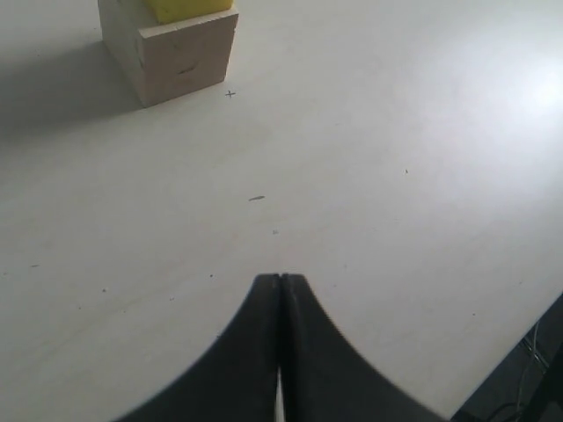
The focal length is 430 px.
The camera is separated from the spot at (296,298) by 100 mm.
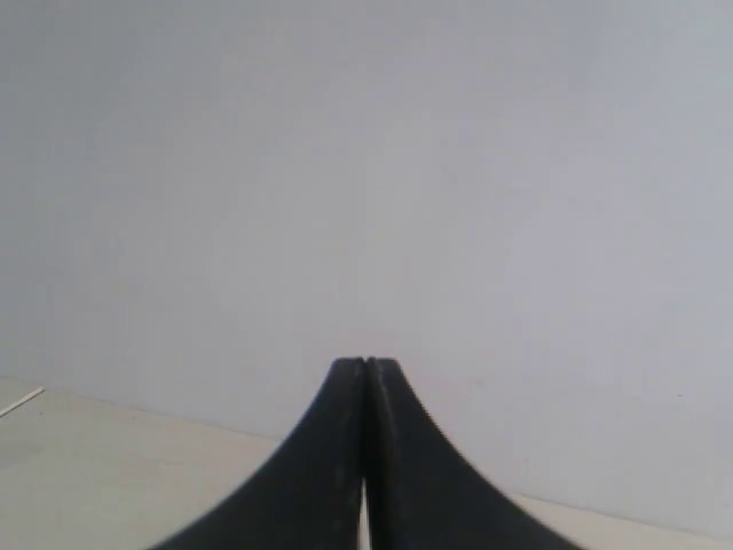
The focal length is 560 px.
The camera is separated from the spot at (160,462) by 588 mm.
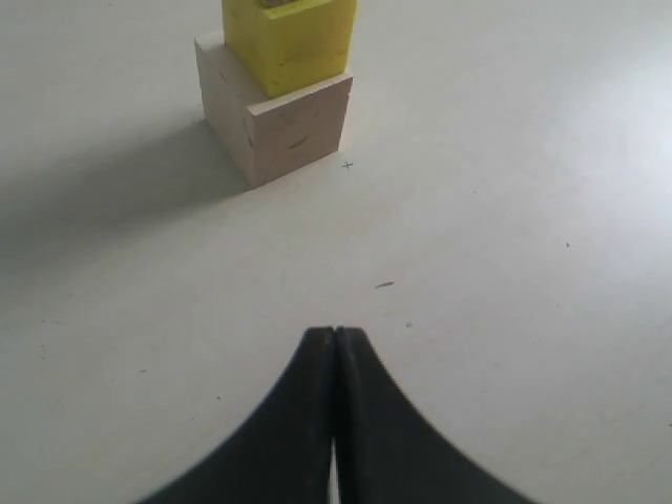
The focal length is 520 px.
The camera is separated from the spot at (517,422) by 320 mm.
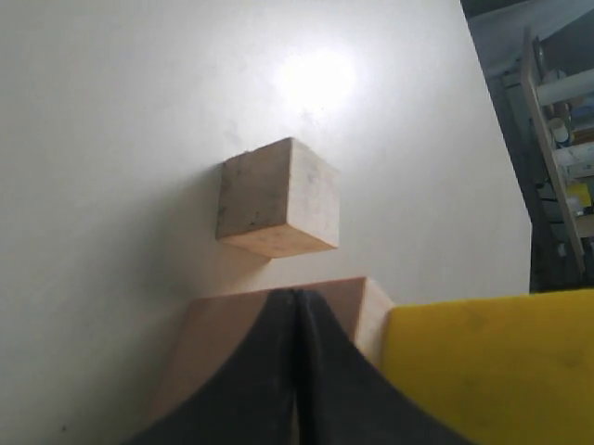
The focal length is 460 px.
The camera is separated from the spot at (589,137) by 1662 mm.
